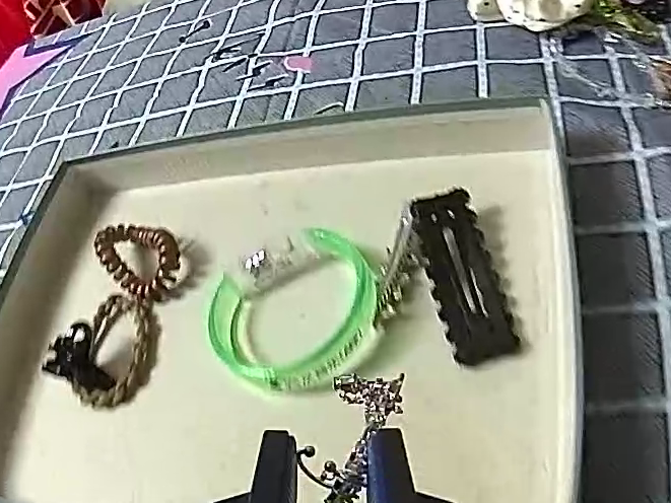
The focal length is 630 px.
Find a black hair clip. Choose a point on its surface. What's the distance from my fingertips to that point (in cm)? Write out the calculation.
Where the fingertips would meet: pixel (331, 467), depth ≈ 12.9 cm
Black hair clip: pixel (464, 282), depth ≈ 25.7 cm
Forward = object depth - fingertip depth = 25.7 - 12.9 = 12.8 cm
Right of the fingertips ≈ 5.6 cm
Down from the fingertips ≈ -4.2 cm
Distance = sqrt(forward^2 + right^2 + down^2) = sqrt(12.8^2 + 5.6^2 + (-4.2)^2) = 14.6 cm
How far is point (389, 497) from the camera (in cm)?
9.8
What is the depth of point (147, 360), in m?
0.294
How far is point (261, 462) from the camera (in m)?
0.108
